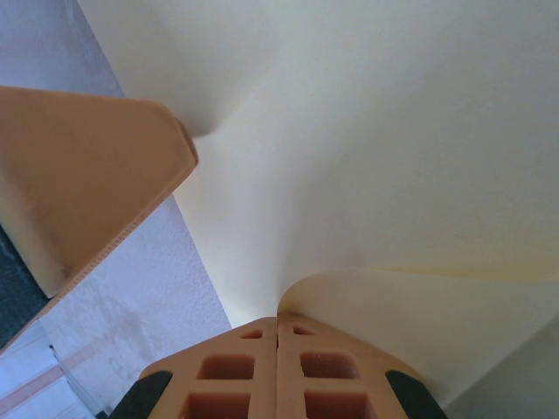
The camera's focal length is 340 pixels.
<question>I'm checking: point 141,368 further than 9 centimetres from the camera? (yes/no)</question>
<answer>yes</answer>
<question>Quick one: depth of point 303,314?</question>
<answer>About 8.7 centimetres.</answer>
<question>Checking: how far is point 186,200 from my camera right now?</question>
<answer>10.3 centimetres or so.</answer>
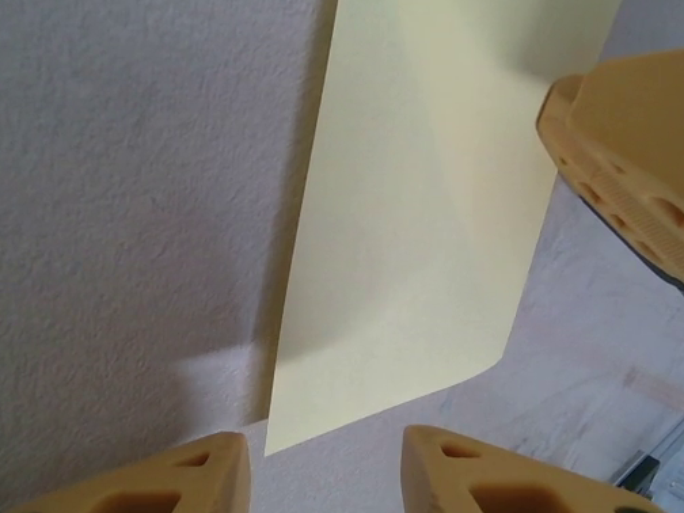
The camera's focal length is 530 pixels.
<question>I'm checking: point 432,364 further than 30 centimetres from the camera? (yes/no)</question>
<answer>no</answer>
<question>Quick one: depth of point 263,103?</question>
<answer>About 8.3 centimetres.</answer>
<question>Checking: how far is point 459,297 from my camera right now?</question>
<answer>14.7 centimetres or so.</answer>
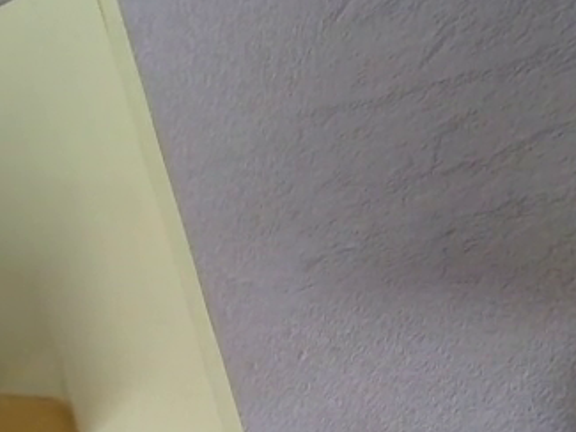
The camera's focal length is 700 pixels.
<question>I'm checking: point 229,82 further than 9 centimetres from the camera? (yes/no)</question>
<answer>yes</answer>
<question>Quick one: depth of point 435,23?</question>
<answer>About 10.0 centimetres.</answer>
<question>Checking: how far is point 286,45 from my camera right now?</question>
<answer>11.9 centimetres or so.</answer>
